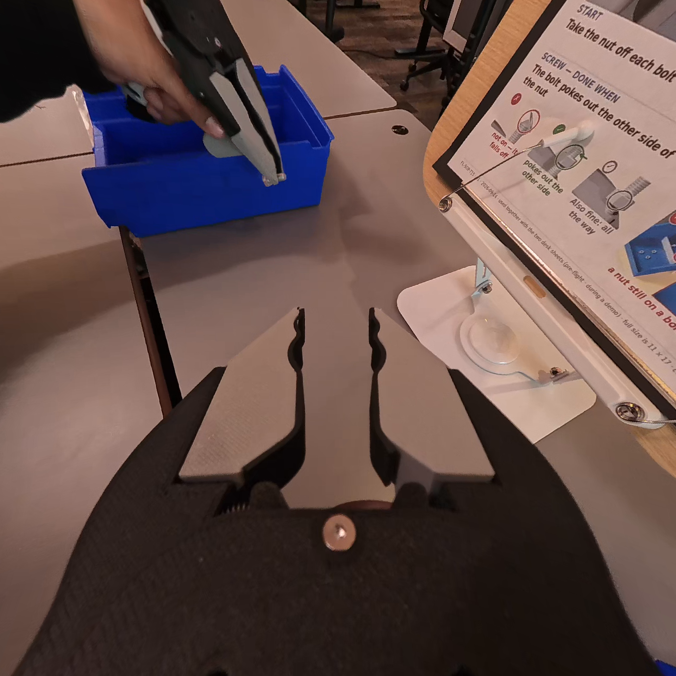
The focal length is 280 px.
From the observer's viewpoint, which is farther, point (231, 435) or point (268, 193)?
point (268, 193)

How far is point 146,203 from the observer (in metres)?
0.339

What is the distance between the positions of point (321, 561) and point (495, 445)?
1.90 inches

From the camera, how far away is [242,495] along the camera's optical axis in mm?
64

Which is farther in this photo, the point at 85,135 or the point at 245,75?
the point at 85,135

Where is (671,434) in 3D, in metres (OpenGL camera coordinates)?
(0.196, -0.057, -0.166)

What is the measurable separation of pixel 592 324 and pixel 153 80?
384 mm

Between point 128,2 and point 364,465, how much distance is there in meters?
0.422

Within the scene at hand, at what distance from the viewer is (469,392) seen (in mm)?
85

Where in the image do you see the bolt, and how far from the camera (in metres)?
[275,179], 0.311 metres

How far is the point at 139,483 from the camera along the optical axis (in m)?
0.061

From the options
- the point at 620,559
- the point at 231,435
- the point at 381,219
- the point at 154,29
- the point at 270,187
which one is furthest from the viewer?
the point at 381,219

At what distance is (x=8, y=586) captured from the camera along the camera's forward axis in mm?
213

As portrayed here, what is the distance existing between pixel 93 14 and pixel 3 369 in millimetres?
321

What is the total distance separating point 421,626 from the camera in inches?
1.57

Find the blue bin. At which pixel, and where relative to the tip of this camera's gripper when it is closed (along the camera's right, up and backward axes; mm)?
(205, 197), offset (-169, 164, -209)

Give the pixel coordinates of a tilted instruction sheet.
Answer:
(585, 146)

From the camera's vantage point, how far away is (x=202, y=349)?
1.042 ft

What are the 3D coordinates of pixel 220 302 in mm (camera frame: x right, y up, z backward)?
(-144, 44, -349)

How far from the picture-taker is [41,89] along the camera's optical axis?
9.23 inches
